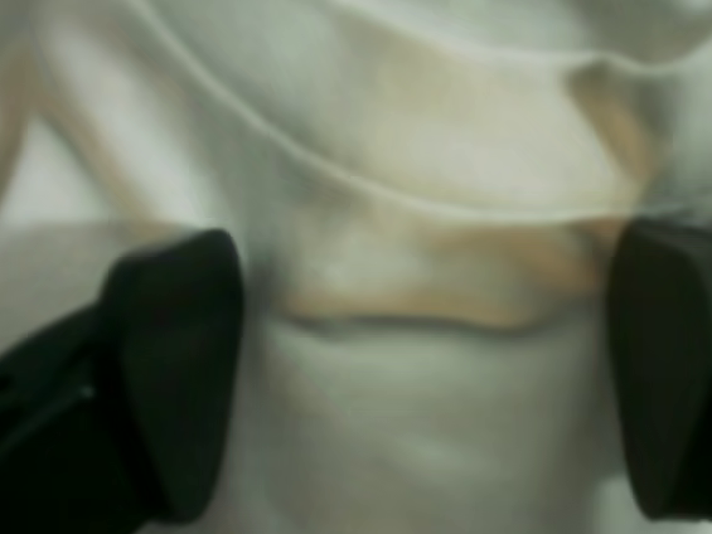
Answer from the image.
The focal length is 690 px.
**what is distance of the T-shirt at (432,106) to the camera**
About 11.3 centimetres.

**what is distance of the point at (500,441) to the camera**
About 11.2 centimetres.

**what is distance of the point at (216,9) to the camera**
About 11.8 centimetres.

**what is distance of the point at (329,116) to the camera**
About 11.5 centimetres.

